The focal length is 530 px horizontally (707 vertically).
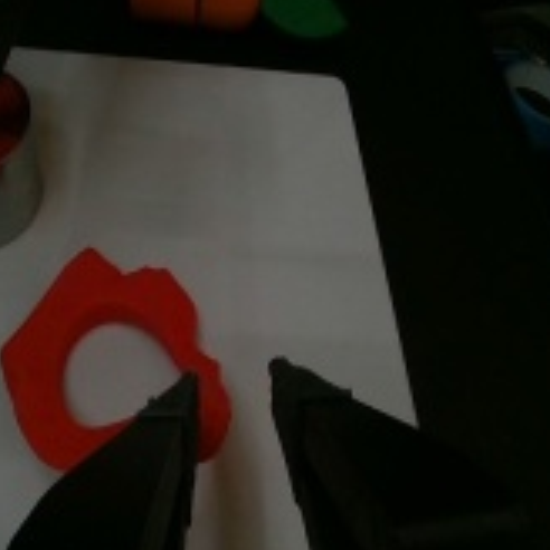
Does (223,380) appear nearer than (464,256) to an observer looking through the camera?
Yes

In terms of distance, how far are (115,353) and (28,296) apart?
44mm

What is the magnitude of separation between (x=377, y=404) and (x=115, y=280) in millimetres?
116

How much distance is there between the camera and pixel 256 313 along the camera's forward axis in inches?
9.15

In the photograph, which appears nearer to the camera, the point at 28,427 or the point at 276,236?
the point at 28,427

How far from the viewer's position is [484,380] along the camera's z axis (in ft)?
0.795

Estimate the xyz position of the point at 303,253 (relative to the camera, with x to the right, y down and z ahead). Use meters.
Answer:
(0.013, -0.008, 0.255)

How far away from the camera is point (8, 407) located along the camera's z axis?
0.188 m

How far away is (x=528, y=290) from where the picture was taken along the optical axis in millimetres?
275

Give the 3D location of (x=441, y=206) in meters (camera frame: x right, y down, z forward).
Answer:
(0.089, -0.028, 0.292)

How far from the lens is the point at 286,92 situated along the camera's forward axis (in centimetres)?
31.0

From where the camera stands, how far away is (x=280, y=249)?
253 mm

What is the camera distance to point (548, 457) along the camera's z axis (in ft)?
0.751

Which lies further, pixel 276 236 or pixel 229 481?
pixel 276 236

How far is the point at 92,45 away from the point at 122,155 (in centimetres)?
7.2

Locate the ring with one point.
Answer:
[92, 363]

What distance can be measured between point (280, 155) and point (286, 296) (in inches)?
2.76

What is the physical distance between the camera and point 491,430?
0.753ft
